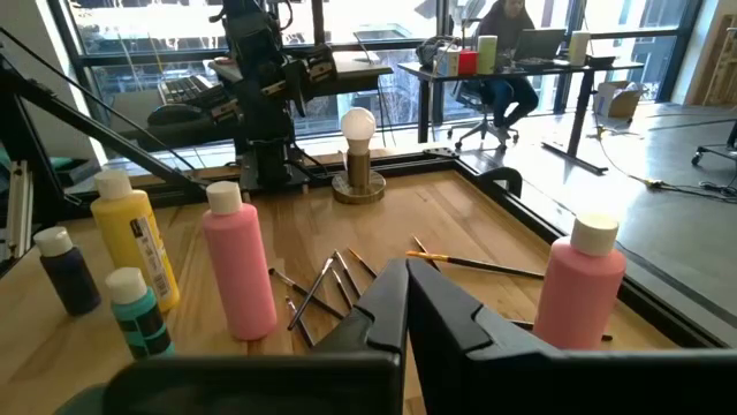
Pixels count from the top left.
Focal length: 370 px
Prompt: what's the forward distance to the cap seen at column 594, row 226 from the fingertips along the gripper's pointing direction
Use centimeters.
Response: 13.3 cm

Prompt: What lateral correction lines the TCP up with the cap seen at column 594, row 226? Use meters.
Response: 0.136 m to the right

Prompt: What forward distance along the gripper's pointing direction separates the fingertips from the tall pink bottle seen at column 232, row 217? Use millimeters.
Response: 205 mm

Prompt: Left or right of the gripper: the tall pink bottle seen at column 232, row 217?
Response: left

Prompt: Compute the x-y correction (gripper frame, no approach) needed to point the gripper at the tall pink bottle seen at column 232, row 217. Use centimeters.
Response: 13.6 cm to the left; 6.6 cm down

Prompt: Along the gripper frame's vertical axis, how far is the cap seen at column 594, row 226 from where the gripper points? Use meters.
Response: 0.044 m down

